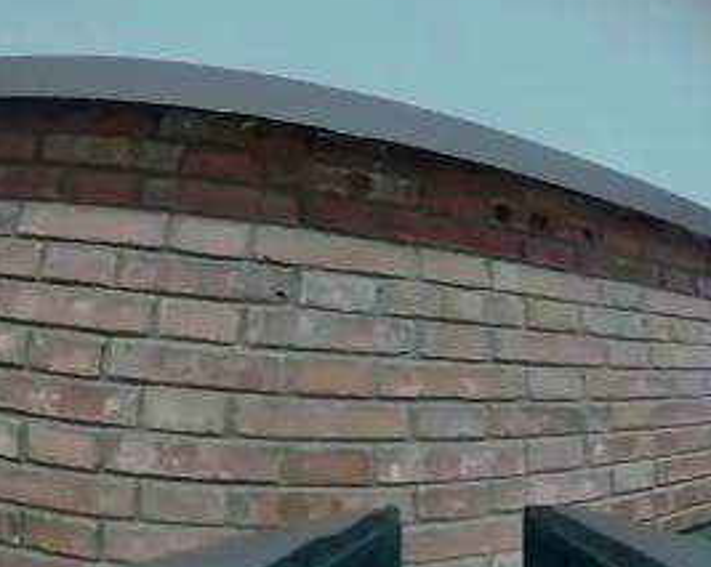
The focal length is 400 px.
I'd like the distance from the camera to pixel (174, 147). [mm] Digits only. 590
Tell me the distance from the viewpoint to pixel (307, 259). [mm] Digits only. 577
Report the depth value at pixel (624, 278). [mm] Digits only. 660
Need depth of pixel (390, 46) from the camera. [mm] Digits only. 517
